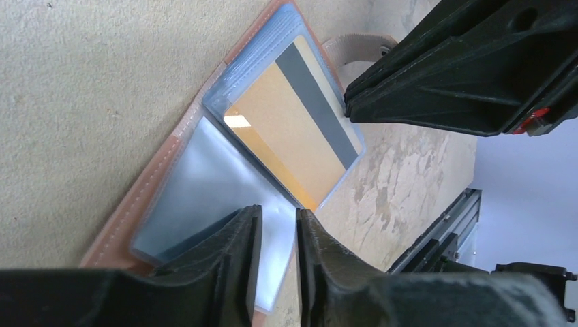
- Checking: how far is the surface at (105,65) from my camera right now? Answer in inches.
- Approx. 4.0 in.
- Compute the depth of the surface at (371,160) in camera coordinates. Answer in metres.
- Approx. 0.255 m.
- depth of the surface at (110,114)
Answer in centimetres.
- Approx. 10.5 cm.
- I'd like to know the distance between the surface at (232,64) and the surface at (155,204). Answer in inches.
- Approx. 2.8 in.
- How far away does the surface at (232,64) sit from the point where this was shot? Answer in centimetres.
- Approx. 13.4 cm.
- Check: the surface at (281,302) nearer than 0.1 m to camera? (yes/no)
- No.
